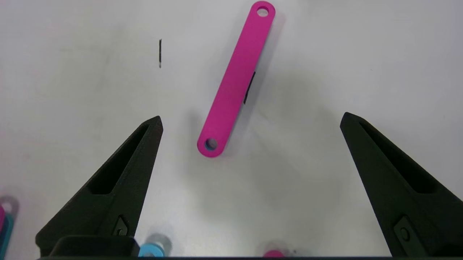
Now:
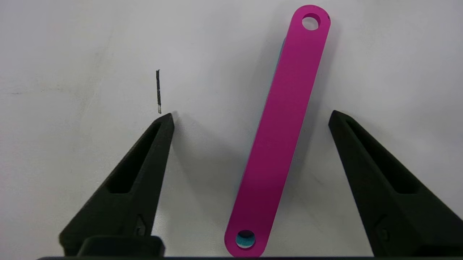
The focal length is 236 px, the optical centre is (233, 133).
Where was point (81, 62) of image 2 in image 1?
[107, 32]
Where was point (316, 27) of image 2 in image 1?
[266, 15]
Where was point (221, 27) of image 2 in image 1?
[205, 13]
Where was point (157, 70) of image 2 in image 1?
[160, 40]
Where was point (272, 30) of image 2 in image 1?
[239, 17]
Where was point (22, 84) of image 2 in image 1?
[65, 44]
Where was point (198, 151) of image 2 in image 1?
[184, 93]
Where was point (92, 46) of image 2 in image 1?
[116, 21]
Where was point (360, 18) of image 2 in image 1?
[298, 12]
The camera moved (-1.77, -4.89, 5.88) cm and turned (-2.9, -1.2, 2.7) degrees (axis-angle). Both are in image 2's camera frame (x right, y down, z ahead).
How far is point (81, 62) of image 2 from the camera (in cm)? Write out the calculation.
Match in image 1: (107, 32)
Lens distortion: small
Without the rotation = (107, 32) rotated by (2.9, 1.2, -2.7) degrees = (106, 25)
Disparity in y = 25 - 62 = -37 px
Pixels from centre = 25 - 133 = -108 px
Depth = (focal length * move down - pixels from centre * move ahead) / disparity = (236 * (-4.89) - (-108) * 5.88) / (-37) = (-1154.04 - (-635.04)) / (-37) = -519 / (-37) = 14.0 cm
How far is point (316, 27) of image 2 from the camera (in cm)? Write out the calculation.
Match in image 1: (266, 15)
Lens distortion: small
Without the rotation = (266, 15) rotated by (2.9, 1.2, -2.7) degrees = (266, -2)
Disparity in x = 266 - 316 = -50 px
Pixels from centre = 266 - 233 = 33 px
Depth = (focal length * move right - pixels from centre * move ahead) / disparity = (236 * (-1.77) - 33 * 5.88) / (-50) = (-417.72 - 194.04) / (-50) = -611.76 / (-50) = 12.2 cm
